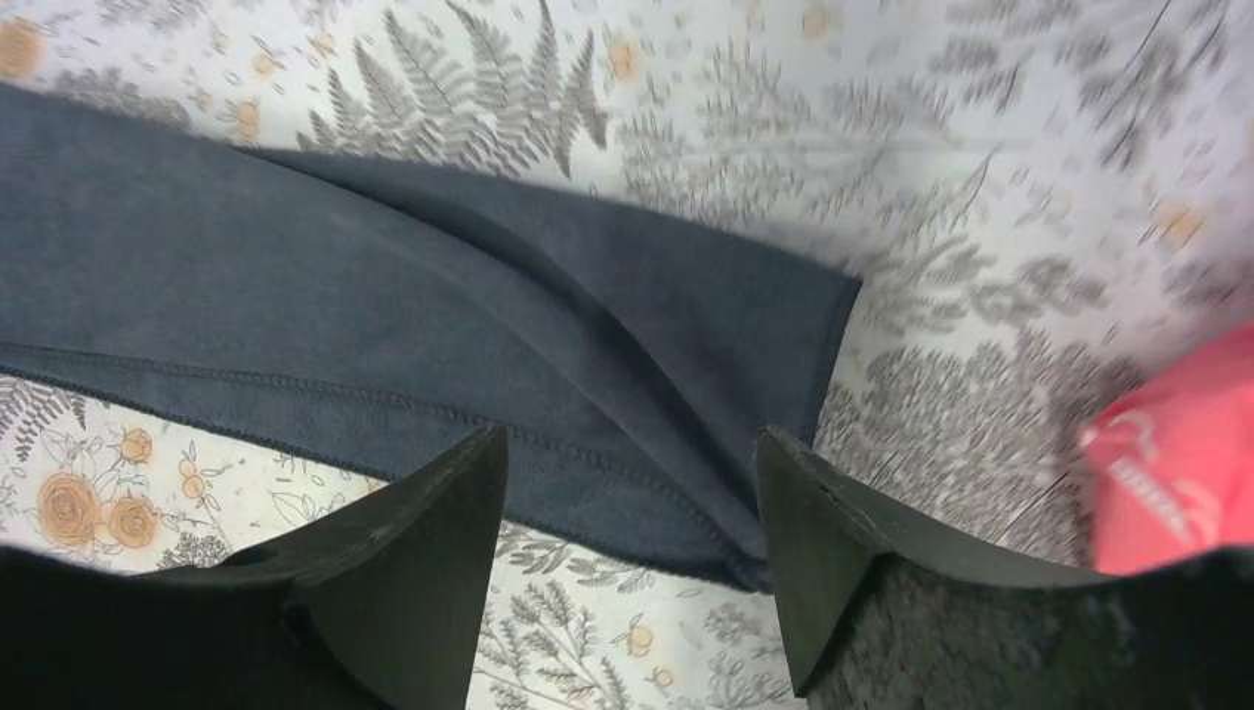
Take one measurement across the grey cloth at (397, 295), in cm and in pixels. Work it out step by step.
True span: about 14.4 cm
Edges: (348, 468), (434, 168)
Apparent span = sqrt((434 - 348)^2 + (468 - 168)^2) = 312 px
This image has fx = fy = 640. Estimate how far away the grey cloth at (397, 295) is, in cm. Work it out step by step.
Distance from the camera = focal length * true span / apparent span = 640 * 14.4 / 312 = 29.5 cm
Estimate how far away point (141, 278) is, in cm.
31.8
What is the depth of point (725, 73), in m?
0.26
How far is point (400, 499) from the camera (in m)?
0.10
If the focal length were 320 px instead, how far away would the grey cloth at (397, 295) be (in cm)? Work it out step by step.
Distance from the camera = focal length * true span / apparent span = 320 * 14.4 / 312 = 14.8 cm
